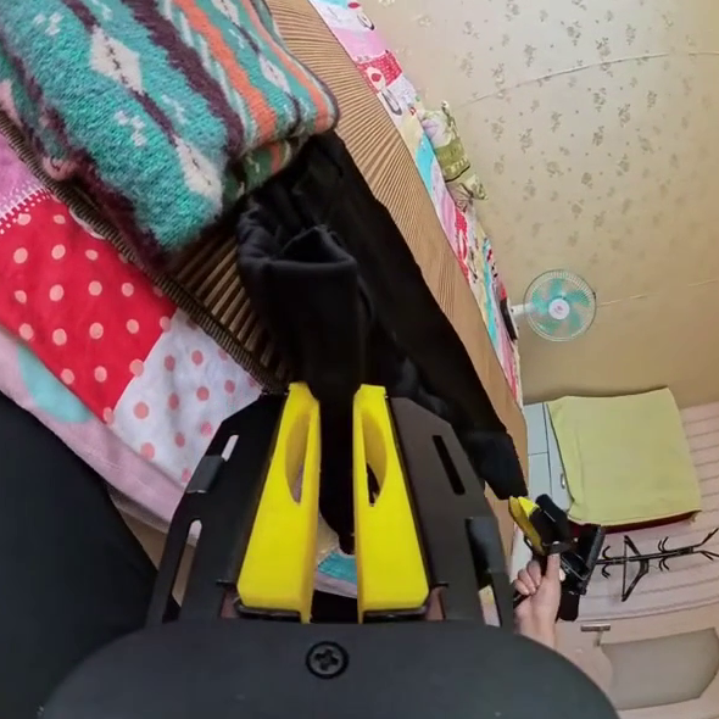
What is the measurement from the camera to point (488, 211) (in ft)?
6.644

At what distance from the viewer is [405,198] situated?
87.5cm

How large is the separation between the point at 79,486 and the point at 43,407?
0.061m

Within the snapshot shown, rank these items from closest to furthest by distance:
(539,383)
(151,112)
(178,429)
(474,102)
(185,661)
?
(185,661) → (151,112) → (178,429) → (474,102) → (539,383)

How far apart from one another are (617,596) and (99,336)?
11.451 feet

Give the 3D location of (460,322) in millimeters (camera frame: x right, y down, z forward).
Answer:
(320, -121, 1071)

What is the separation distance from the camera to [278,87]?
11.11 inches

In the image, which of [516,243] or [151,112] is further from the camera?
[516,243]

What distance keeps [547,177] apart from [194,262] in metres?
2.219

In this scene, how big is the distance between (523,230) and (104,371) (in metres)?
2.393

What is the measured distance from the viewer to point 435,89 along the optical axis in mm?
1582

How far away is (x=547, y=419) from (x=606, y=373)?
2.299ft

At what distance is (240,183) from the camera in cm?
28.3

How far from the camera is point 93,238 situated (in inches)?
7.81

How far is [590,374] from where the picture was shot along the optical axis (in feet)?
8.999

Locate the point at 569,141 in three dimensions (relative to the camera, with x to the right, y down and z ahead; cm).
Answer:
(121.9, -128.4, 157.3)

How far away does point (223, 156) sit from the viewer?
21.9cm

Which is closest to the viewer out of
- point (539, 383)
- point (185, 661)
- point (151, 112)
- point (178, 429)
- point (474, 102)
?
point (185, 661)

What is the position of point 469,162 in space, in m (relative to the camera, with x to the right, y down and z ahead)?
(0.625, -1.117, 1.732)

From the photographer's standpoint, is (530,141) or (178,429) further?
(530,141)

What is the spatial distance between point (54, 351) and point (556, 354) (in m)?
3.137

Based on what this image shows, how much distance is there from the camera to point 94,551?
0.163 metres

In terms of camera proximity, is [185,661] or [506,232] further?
[506,232]
